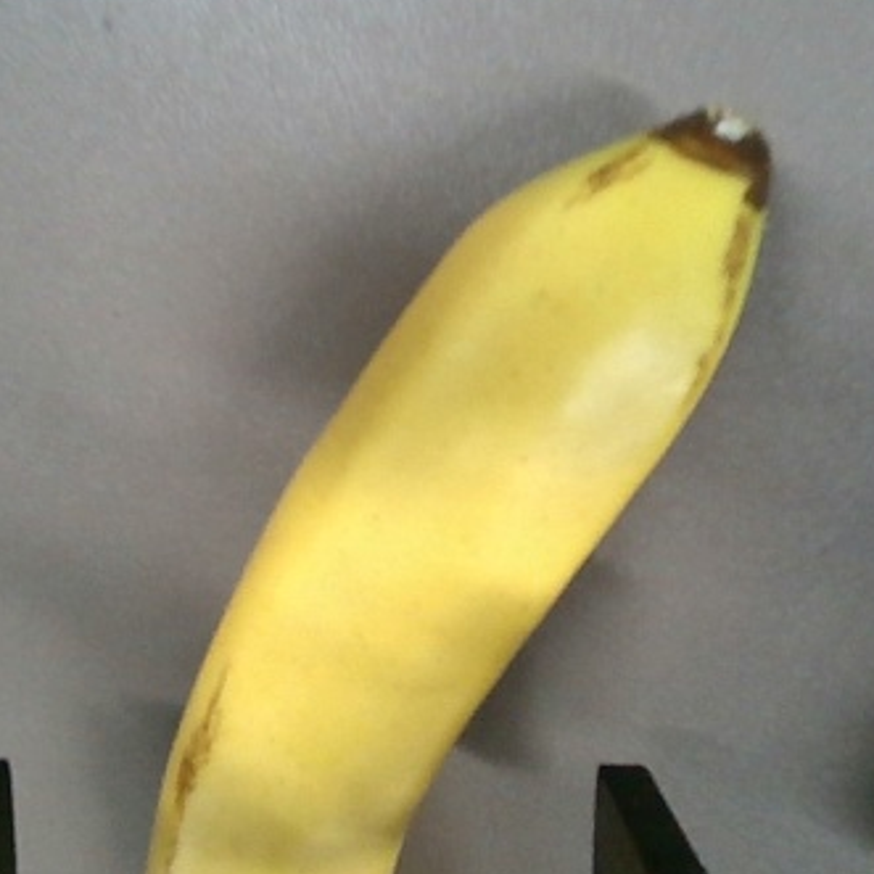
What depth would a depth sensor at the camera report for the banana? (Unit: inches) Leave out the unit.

4.5

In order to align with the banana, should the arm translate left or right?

right

